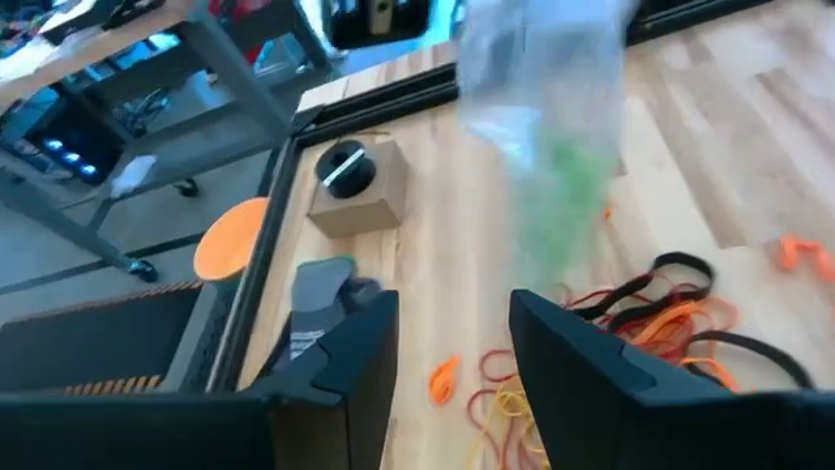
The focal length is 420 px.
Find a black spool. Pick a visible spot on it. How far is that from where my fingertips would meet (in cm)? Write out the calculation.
Where the fingertips would meet: pixel (459, 312), depth ≈ 11.0 cm
Black spool: pixel (349, 183), depth ≈ 49.8 cm
Forward = object depth - fingertip depth = 49.8 - 11.0 = 38.8 cm
Right of the fingertips ≈ -9.4 cm
Down from the fingertips ≈ -8.4 cm
Total distance = √(forward² + right² + down²) = √(38.8² + (-9.4)² + (-8.4)²) = 40.8 cm
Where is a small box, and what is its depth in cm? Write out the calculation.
Location: (367, 213)
Edge pixels: (322, 232), (407, 167)
Span in pixels = √((407 - 322)² + (232 - 167)²) = 107 px
Actual span ≈ 13.8 cm
Distance from the camera = focal length · actual span / span in pixels = 420 · 13.8 / 107 = 54.2 cm
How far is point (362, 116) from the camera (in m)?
0.669
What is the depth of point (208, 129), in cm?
196.4
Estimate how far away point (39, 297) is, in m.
2.421
